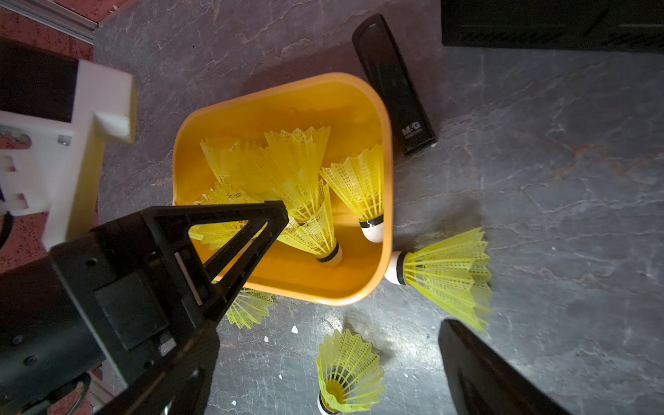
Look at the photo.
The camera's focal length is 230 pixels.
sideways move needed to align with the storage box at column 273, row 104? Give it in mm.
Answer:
left: 51
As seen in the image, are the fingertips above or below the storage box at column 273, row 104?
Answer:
below
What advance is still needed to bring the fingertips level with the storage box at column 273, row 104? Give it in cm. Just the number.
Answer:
16.6
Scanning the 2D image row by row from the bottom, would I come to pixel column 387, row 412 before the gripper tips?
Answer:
yes
